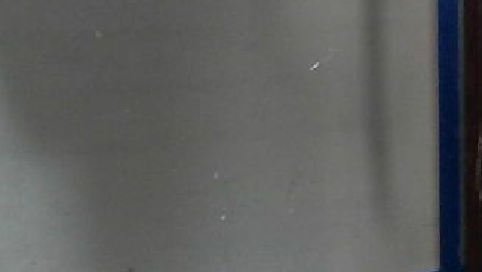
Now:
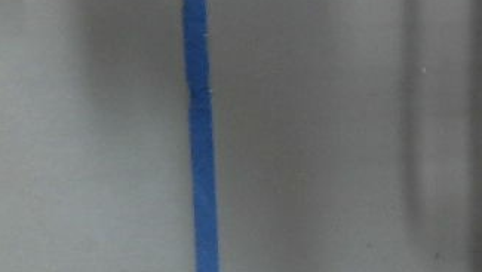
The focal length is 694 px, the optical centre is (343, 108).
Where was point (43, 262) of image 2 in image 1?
out of view
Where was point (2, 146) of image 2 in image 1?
out of view
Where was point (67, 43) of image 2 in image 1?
out of view
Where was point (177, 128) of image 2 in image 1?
out of view
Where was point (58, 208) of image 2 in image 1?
out of view
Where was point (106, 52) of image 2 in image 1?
out of view
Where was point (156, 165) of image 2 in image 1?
out of view
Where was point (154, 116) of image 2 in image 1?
out of view
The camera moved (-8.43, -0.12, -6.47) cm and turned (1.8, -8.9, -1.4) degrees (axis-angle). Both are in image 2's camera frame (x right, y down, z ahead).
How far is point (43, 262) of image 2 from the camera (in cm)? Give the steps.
Match in image 1: out of view, so can't triangulate
Estimated depth: about 29.7 cm
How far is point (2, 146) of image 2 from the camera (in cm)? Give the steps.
Match in image 1: out of view, so can't triangulate
Estimated depth: about 28.8 cm
